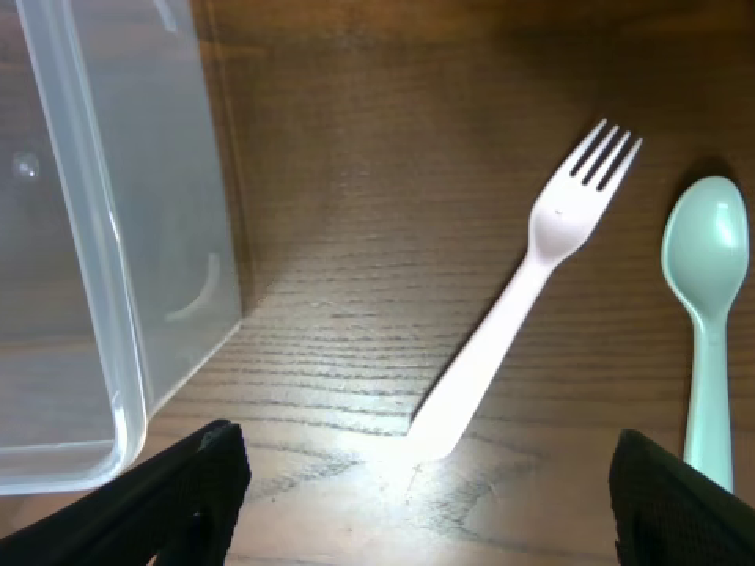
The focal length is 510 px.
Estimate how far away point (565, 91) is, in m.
0.198
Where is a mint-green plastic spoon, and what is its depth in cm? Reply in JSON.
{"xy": [703, 252], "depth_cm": 19.9}
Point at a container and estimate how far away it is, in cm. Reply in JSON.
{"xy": [25, 227], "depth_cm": 22.5}
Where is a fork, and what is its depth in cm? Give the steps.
Pixel: (574, 197)
Edges: (413, 457), (617, 130)
Size in the image = sqrt((617 - 413)**2 + (457 - 130)**2) = 385 px
Real size ~ 16.7 cm
Depth = focal length * real size / size in the image = 510 * 16.7 / 385 = 22.1 cm
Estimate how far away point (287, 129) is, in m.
0.209
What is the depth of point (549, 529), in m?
0.241
